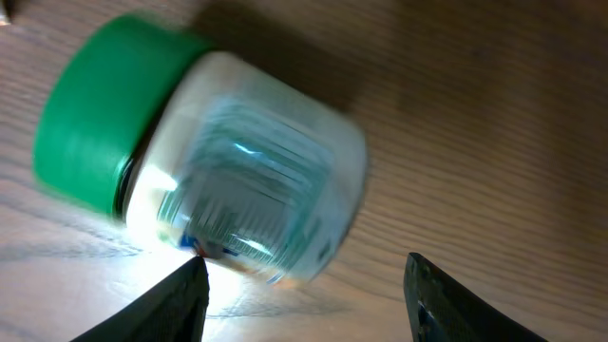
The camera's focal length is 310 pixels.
Question: How far do the fingertips need to slide left or right to match up with the jar? A rough figure will do.
Answer: It comes to 3 cm left.

Question: Tell me the horizontal and vertical moves to align the end effector with the green lid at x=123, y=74. A rough figure will do.
Answer: The move is 5 cm left and 6 cm up.

Question: What forward distance along the gripper's pointing direction separates the fingertips from the green lid? A rough figure will do.
Answer: Around 2 cm to go.

Question: How deep is the jar relative to the fingertips, in the gripper's pointing direction? A rough figure will do.
Answer: Close to 1 cm.

